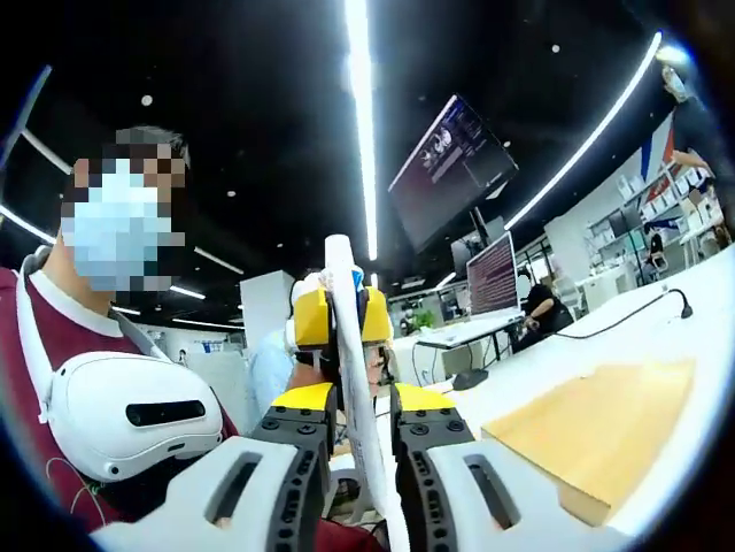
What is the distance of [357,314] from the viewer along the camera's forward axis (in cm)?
12.3

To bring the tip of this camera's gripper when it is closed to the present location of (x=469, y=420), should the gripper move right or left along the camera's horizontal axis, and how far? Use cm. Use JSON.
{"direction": "right", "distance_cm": 15.5}

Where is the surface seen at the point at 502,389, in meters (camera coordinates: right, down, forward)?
(0.275, 0.226, 0.386)

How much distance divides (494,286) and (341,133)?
214.1cm

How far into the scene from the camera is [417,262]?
546.1 cm

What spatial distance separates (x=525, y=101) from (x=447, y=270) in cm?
402.2

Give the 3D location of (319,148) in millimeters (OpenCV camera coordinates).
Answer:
(-467, -1332, 2275)

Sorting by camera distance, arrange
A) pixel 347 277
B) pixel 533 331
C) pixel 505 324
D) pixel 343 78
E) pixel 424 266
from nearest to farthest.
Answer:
pixel 347 277, pixel 505 324, pixel 343 78, pixel 533 331, pixel 424 266

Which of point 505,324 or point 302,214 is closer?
point 505,324

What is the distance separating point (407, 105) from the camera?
6.465 feet

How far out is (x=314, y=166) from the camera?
8.205ft

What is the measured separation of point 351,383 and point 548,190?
4.826 m

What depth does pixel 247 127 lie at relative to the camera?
1.775m

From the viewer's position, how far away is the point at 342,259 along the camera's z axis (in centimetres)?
13.2

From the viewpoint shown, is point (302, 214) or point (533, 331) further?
point (302, 214)

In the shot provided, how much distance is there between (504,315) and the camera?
64.2 cm

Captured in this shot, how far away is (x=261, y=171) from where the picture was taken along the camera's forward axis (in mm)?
2371

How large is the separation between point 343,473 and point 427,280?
5330 millimetres

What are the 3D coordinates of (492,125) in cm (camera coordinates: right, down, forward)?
(152.5, -178.5, 219.0)

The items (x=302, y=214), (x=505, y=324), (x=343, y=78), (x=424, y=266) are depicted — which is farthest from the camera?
(x=424, y=266)

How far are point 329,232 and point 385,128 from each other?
6.670ft

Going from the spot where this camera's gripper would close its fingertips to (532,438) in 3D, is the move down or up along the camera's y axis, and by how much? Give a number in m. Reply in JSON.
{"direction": "down", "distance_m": 0.103}

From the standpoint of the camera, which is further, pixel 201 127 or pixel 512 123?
pixel 512 123

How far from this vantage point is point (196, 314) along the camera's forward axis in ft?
16.131

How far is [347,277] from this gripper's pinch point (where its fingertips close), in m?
0.058

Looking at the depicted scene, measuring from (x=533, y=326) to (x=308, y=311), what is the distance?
2.479 m

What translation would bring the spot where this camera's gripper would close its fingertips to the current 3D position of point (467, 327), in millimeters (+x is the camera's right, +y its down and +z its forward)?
(335, 117, 618)
